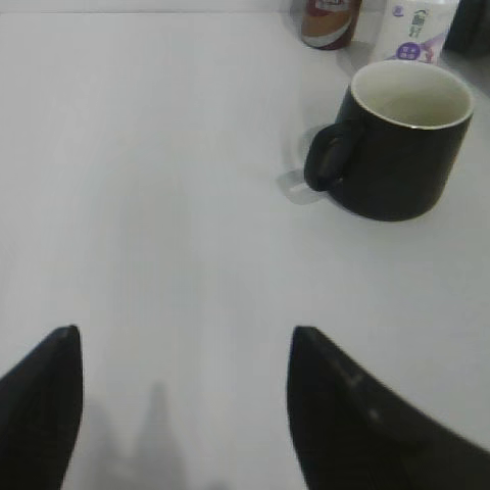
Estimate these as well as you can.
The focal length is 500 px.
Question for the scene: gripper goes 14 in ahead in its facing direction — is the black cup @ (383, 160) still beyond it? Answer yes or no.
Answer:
No.
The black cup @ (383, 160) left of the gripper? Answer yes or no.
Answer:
No.
